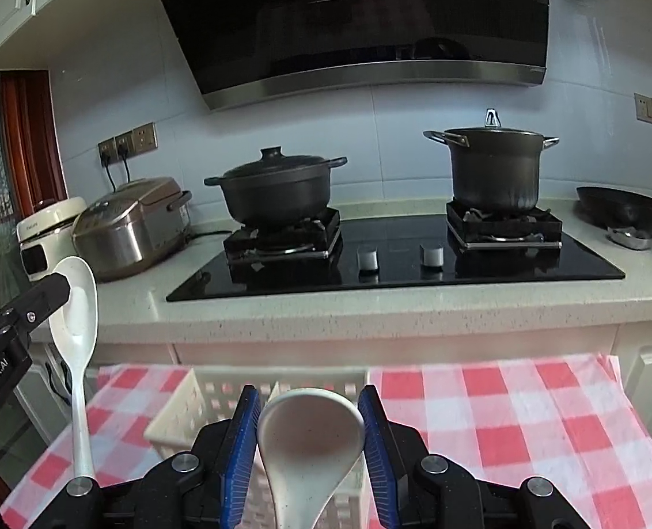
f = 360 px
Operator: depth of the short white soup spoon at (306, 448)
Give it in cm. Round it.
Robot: Close to 11 centimeters.
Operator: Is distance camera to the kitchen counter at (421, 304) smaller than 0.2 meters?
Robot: no
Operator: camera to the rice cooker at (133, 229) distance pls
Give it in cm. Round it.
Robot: It's about 74 centimeters away.
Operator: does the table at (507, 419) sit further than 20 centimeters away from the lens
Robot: yes
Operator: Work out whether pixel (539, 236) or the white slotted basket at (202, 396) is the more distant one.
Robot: I'd go with pixel (539, 236).
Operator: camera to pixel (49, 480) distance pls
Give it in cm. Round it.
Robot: Its depth is about 29 centimeters.
